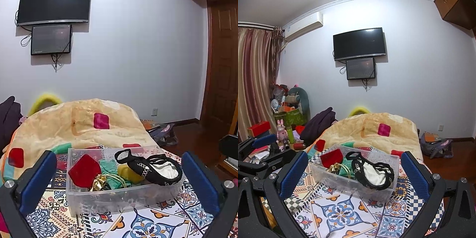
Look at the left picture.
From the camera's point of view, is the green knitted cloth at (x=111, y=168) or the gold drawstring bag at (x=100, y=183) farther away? The green knitted cloth.
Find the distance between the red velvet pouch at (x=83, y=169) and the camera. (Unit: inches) 11.9 inches.
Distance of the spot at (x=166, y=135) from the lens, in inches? 61.8 inches.
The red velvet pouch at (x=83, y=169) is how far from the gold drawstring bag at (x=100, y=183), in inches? 1.8 inches.
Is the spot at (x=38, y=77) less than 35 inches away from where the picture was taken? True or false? False.
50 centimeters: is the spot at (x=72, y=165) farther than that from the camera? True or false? False.
